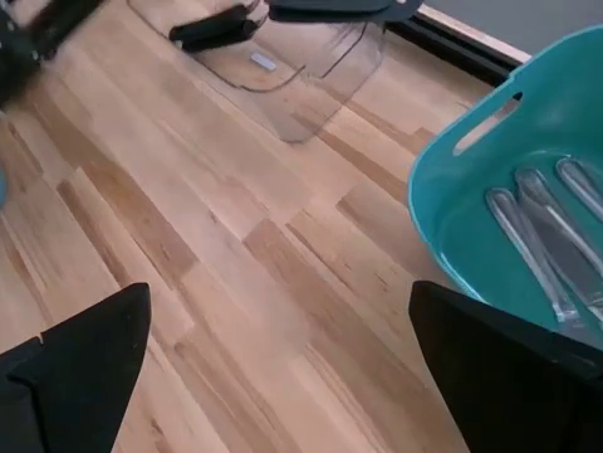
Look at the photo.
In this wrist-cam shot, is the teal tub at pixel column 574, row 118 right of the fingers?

yep

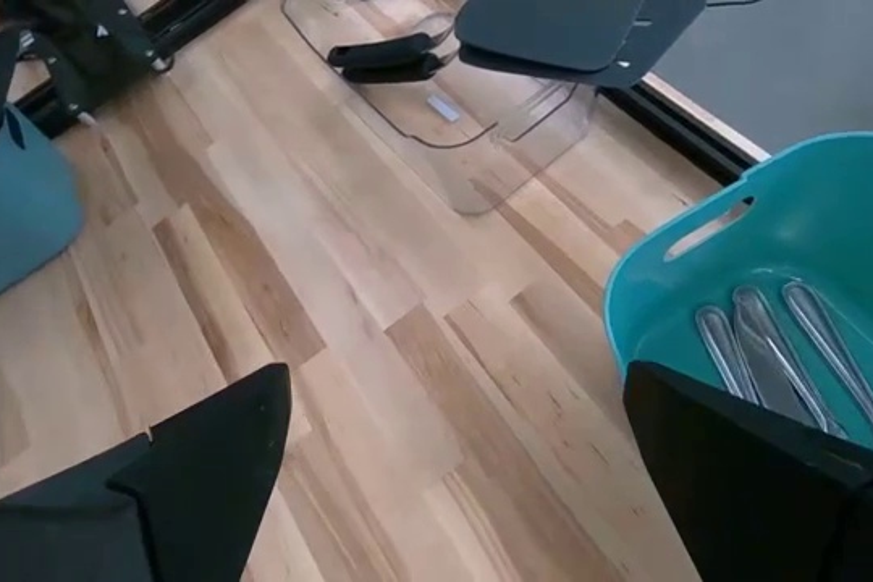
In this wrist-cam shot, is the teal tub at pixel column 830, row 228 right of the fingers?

yep

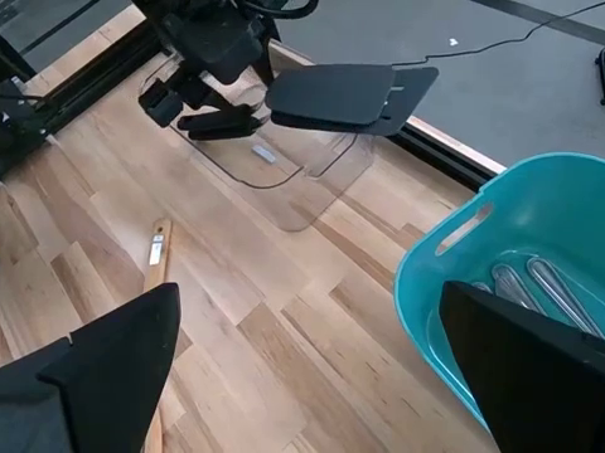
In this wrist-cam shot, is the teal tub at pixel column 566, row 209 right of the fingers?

yep

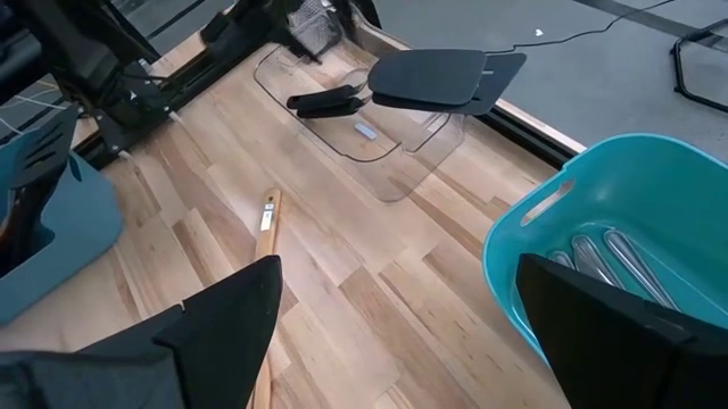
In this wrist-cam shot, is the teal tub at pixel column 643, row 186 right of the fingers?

yep

